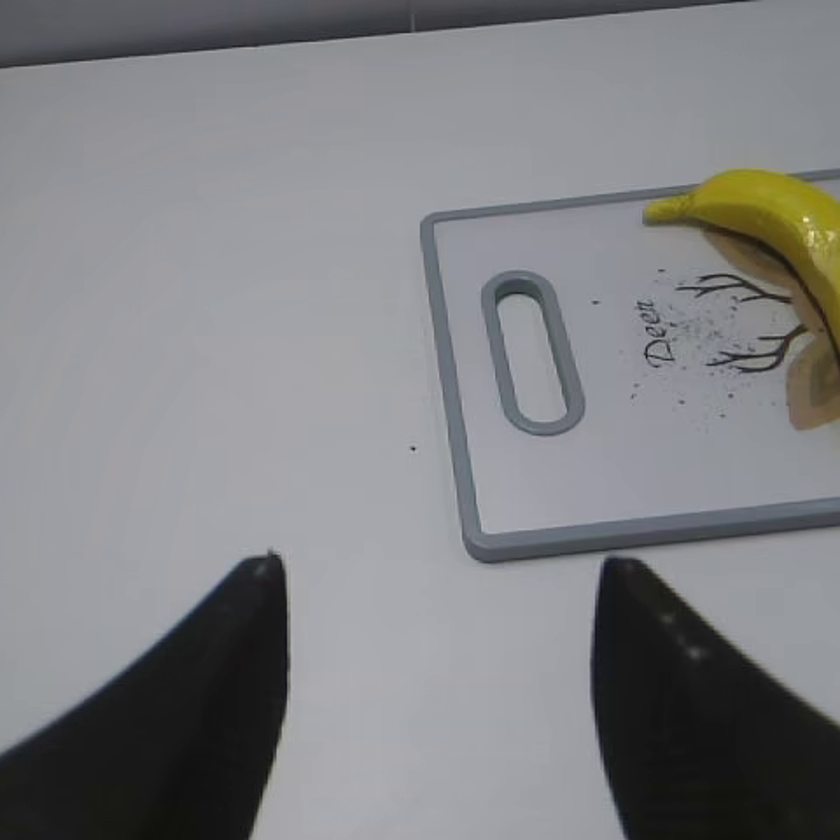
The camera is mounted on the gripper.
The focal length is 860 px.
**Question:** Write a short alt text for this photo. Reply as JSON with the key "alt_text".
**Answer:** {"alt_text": "A robot gripper's view of a yellow banana on a cutting board, on a white table."}

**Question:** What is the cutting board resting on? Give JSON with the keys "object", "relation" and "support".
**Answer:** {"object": "cutting board", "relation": "on", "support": "white table"}

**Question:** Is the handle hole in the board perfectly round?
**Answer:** No, the handle hole is a long slot with rounded ends.

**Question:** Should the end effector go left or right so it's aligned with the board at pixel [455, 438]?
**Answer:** right

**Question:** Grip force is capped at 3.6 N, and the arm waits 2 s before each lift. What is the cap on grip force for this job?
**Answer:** Grip force is capped at 3.6 N.

